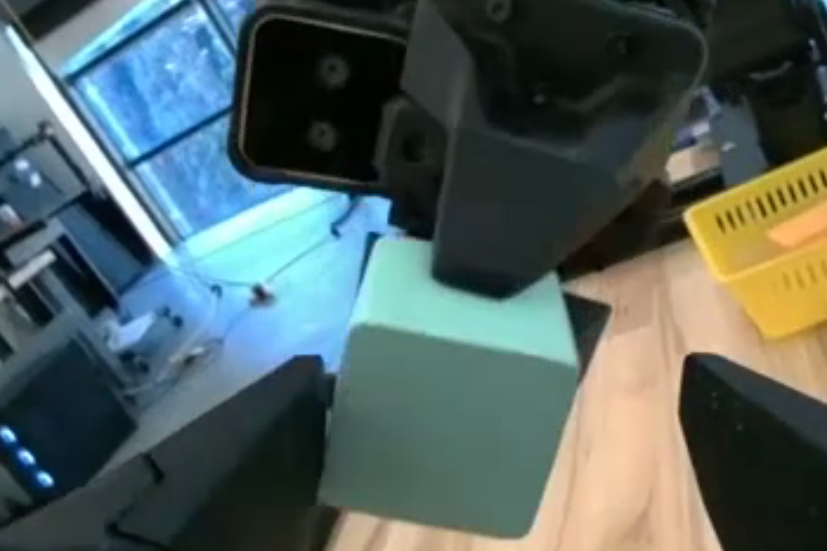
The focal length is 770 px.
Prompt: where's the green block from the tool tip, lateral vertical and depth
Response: Using the gripper's own axes, the move from the fingertips to the green block is 0.7 centimeters left, 1.1 centimeters up and 1.1 centimeters back.

